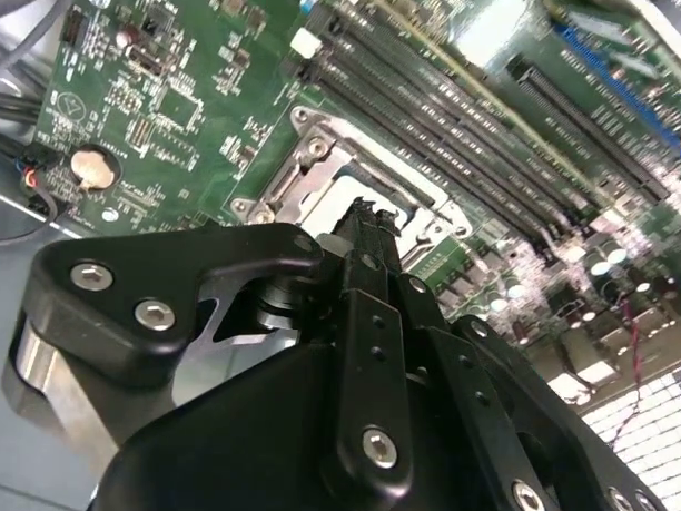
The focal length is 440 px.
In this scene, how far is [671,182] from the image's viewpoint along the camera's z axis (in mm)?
196

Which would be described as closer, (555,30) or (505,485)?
(505,485)

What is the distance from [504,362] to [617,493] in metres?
0.035

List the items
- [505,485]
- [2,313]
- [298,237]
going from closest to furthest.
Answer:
[505,485]
[298,237]
[2,313]

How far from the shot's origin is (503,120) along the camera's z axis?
18.3 centimetres

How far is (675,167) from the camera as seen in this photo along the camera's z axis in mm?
192

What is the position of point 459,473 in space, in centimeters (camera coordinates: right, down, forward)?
(1.9, 3.5, 7.1)

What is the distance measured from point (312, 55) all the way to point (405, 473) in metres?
0.143

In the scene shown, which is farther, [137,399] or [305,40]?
[305,40]

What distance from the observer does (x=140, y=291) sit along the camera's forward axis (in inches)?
2.86

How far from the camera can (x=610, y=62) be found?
6.44 inches

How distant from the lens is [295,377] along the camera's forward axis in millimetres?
77

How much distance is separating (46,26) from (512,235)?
8.93 inches

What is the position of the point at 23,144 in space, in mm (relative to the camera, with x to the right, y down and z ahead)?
(-163, -57, 223)

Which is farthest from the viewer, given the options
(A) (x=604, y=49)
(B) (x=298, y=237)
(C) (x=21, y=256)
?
(C) (x=21, y=256)

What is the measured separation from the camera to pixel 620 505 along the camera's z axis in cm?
7.6

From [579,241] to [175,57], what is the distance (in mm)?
191

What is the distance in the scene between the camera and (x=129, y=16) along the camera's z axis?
0.553 ft

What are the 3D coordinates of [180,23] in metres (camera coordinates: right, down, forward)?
(-0.062, -0.090, 0.170)

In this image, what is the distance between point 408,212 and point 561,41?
3.51 inches

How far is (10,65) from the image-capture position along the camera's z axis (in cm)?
19.7

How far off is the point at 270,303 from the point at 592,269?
0.585 feet

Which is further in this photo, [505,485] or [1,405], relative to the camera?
[1,405]
